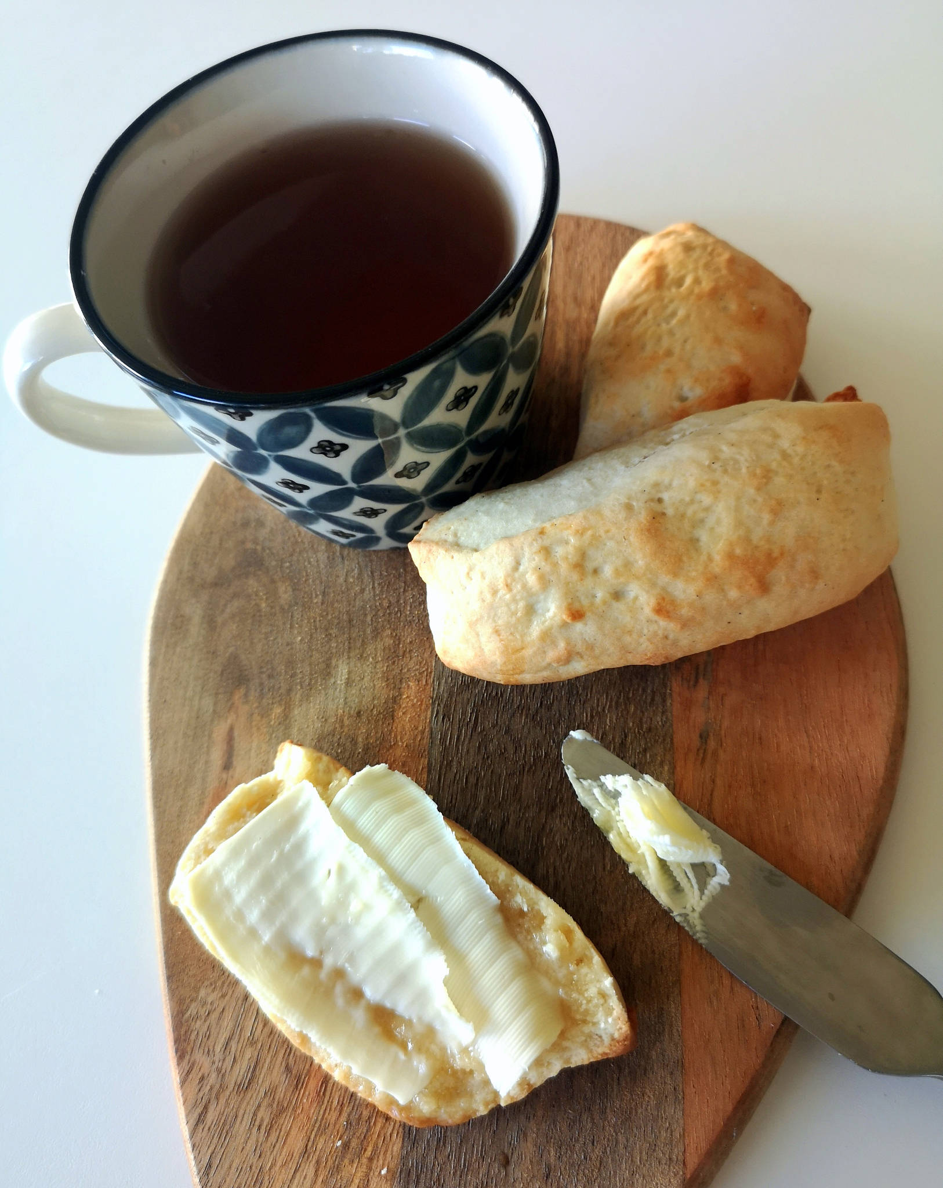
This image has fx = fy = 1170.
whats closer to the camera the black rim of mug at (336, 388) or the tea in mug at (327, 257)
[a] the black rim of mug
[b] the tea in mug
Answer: a
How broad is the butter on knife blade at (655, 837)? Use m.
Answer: 0.015 m
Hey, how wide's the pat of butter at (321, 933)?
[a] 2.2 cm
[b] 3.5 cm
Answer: b
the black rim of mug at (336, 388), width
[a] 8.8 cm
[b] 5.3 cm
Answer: a
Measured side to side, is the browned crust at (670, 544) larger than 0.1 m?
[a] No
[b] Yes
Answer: a
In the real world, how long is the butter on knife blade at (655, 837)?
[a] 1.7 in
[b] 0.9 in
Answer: a
